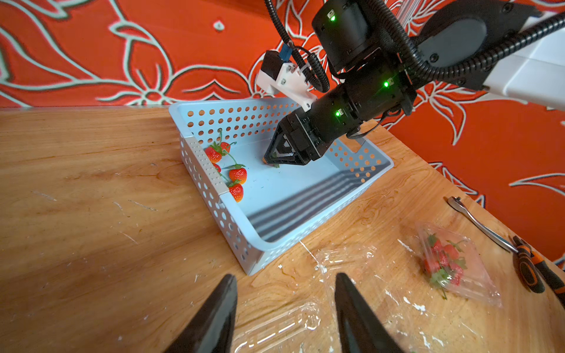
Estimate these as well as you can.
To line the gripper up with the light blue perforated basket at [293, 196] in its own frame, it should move 1.2 centimeters right and 9.0 centimeters down.
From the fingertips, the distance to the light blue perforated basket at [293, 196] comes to 22.2 centimeters.
